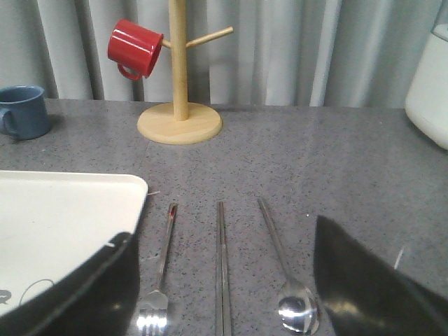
(1) Trading the positions of the fork located at <152, 318> and the spoon located at <297, 306>, which of them, the fork located at <152, 318> or the spoon located at <297, 306>, moves to the right?
Solution: the fork
(2) When packing items in order from the camera's right side to its left side, would the gripper be packed before the fork located at <152, 318>?
Solution: yes
(3) Say the spoon located at <297, 306> is blown rightward. Does it drift toward the edge or the middle of the image?
Solution: the edge
